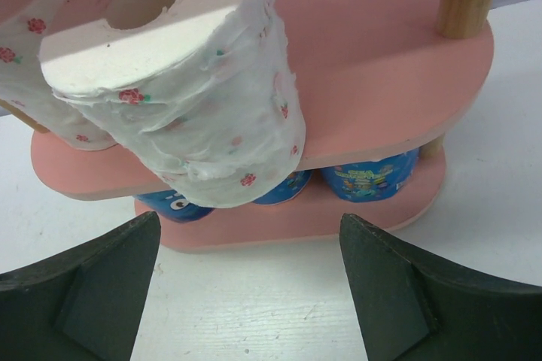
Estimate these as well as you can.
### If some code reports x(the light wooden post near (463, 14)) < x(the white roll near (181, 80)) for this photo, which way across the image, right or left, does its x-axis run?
Left.

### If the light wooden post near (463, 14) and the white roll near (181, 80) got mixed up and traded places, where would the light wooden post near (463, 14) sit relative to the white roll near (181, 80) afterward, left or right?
Left.

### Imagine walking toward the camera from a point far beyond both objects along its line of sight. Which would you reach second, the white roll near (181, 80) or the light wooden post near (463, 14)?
The white roll.

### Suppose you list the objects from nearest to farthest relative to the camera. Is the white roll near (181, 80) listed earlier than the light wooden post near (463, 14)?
Yes.

